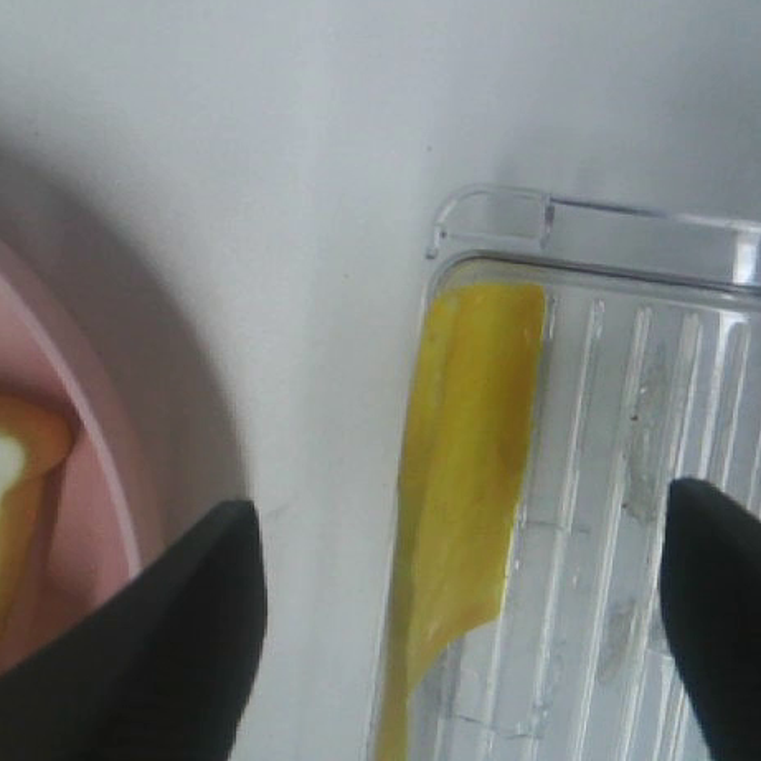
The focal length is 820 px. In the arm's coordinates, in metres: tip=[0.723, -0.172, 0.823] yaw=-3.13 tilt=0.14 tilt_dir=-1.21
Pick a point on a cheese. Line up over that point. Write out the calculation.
Cheese: pixel (464, 448)
Where the gripper would land: (455, 404)
Error right in the picture ≈ 0.003 m
Error up in the picture ≈ -0.009 m
Picture right, in the arm's axes = (cos(yaw), sin(yaw)) = (cos(-3.13), sin(-3.13)) = (-1.000, -0.012)
Picture up, in the arm's axes = (-sin(yaw), cos(yaw)) = (0.012, -1.000)
Move = error right · picture right + error up · picture up = 0.003 · (-1.000, -0.012) + (-0.009) · (0.012, -1.000) = (-0.003, 0.009) m
Target = tip + move = (0.723, -0.172) + (-0.003, 0.009) = (0.720, -0.163) m
Length of the move = √((-0.003)² + 0.009²) = 0.009 m
Lined up already (within 0.02 m)? 0.009 < 0.02, so yes
